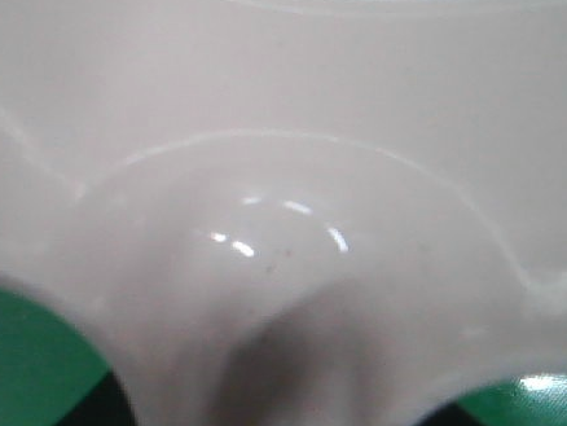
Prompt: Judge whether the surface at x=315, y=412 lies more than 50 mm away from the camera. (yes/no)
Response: Yes

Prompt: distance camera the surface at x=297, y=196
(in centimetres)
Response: Estimated at 11.3 cm.

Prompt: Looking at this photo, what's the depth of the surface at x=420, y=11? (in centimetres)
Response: It's 11.5 cm away.

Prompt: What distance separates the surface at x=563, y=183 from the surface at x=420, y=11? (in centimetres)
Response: Best guess: 3.9 cm.

